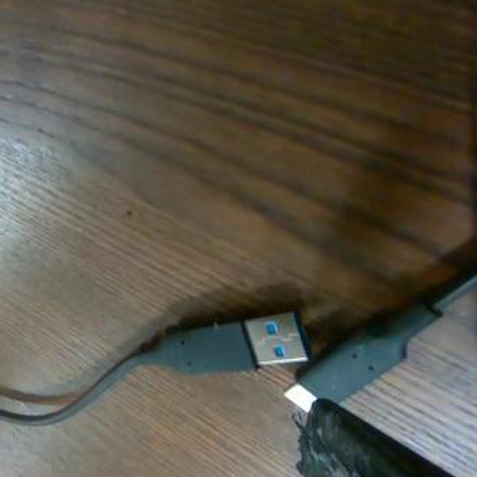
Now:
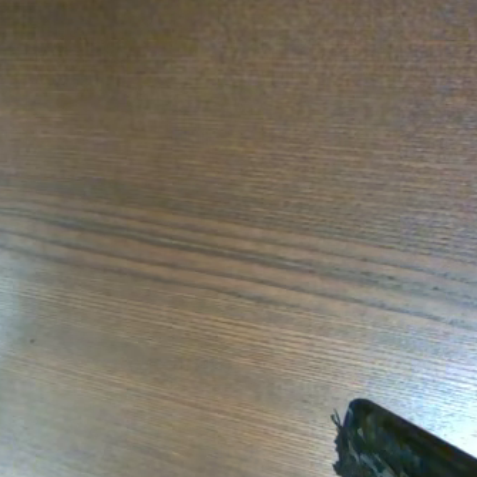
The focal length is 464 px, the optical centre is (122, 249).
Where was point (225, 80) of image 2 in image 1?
out of view
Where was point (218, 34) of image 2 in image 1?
out of view
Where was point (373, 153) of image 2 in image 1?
out of view
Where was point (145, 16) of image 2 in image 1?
out of view
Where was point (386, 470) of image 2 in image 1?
on the gripper
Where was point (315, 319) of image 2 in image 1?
out of view
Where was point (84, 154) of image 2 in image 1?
out of view
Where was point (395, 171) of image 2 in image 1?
out of view
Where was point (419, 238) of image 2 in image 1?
out of view
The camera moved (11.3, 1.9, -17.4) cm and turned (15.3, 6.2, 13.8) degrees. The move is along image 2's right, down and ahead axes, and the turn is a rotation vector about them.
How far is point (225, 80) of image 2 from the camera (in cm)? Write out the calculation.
In image 1: out of view, so can't triangulate
Depth: about 21.5 cm
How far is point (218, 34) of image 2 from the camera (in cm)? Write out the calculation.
In image 1: out of view, so can't triangulate
Depth: about 21.2 cm
